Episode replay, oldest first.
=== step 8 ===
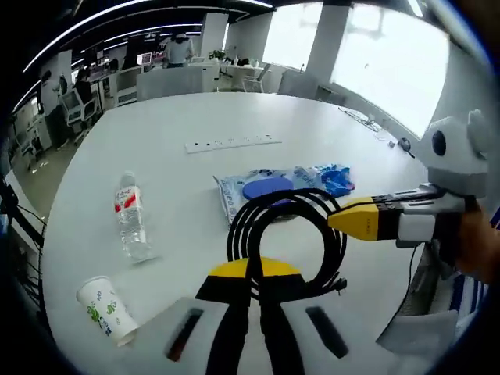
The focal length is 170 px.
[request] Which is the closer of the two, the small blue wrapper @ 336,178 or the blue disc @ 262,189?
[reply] the blue disc
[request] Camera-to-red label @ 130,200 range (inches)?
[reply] 8.0 in
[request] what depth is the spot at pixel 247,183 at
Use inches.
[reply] 13.2 in
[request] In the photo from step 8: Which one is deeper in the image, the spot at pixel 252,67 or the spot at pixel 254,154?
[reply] the spot at pixel 252,67
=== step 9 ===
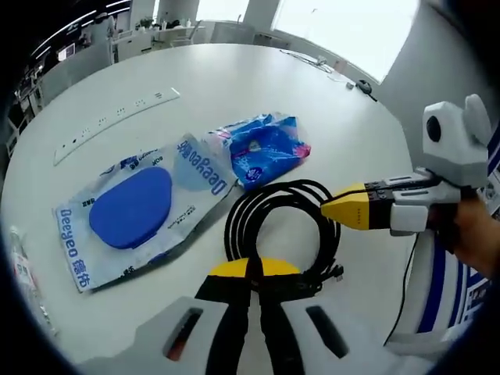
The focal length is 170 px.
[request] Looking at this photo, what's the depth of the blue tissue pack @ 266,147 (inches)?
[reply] 8.6 in
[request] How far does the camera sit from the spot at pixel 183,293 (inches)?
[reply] 4.4 in
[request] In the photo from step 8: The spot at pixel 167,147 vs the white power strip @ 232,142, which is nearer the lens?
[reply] the spot at pixel 167,147
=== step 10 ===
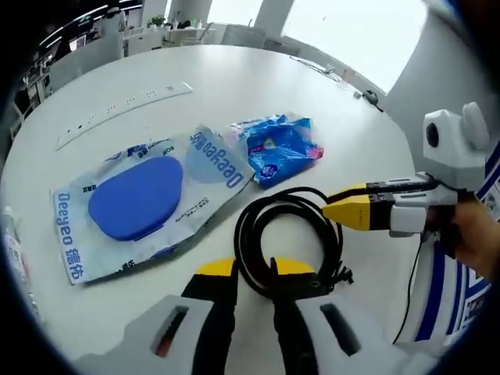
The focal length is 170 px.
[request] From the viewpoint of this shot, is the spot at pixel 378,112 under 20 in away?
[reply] no
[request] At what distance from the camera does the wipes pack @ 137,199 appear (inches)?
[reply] 4.7 in
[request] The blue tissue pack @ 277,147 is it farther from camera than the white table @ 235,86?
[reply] no
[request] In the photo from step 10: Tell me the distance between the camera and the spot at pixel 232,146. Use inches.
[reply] 6.3 in
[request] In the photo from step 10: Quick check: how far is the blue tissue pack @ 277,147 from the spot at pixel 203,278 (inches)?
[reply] 7.0 in
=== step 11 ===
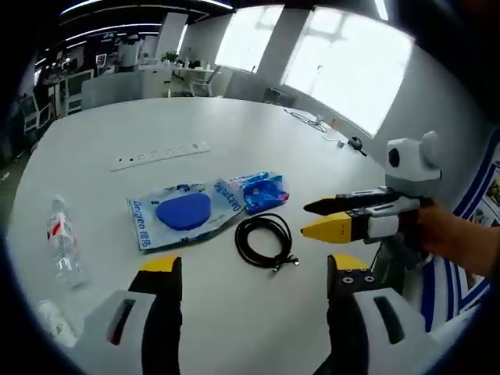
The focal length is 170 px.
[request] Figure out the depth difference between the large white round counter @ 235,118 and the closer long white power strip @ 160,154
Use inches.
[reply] 14.6 in
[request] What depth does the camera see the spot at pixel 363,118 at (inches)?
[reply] 67.1 in
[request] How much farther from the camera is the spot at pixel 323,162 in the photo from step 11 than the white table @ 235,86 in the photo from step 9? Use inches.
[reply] 14.6 in
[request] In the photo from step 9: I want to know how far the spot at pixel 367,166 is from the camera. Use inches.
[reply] 11.7 in
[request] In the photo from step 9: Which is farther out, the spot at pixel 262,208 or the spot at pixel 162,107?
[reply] the spot at pixel 162,107
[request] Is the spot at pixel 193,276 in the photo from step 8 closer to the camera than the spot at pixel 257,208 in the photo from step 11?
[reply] yes
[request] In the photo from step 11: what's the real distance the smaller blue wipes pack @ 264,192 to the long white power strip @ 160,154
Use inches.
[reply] 11.7 in
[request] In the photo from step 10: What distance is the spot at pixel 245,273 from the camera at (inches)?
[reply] 4.8 in
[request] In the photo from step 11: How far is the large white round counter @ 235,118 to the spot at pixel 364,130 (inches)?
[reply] 74.2 in
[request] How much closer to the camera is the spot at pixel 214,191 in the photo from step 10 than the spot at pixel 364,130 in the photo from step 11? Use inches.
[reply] 63.0 in
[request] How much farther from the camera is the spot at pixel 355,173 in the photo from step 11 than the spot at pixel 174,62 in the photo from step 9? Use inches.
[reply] 15.9 in
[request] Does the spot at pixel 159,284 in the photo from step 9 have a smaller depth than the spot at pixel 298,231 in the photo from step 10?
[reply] yes
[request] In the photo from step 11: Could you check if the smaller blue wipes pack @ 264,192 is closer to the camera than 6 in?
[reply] no
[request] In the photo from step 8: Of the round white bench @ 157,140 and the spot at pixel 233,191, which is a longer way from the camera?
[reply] the round white bench @ 157,140
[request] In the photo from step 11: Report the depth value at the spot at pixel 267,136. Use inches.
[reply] 27.8 in
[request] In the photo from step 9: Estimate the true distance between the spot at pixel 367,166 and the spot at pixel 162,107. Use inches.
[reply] 16.9 in
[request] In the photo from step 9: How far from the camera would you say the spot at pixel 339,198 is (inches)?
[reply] 5.0 in
